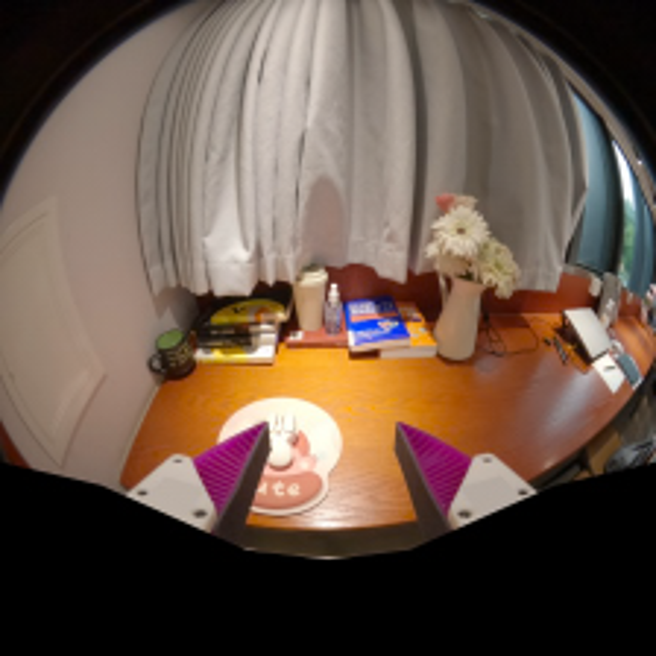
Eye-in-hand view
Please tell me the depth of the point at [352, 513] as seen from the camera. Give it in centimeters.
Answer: 31 centimeters
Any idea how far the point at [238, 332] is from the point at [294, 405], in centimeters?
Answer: 24 centimeters
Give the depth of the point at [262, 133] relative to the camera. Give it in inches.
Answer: 14 inches
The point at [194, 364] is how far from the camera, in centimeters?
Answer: 58 centimeters
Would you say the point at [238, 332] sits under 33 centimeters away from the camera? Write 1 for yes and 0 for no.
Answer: 0
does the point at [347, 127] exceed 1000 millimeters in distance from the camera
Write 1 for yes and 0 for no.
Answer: 0
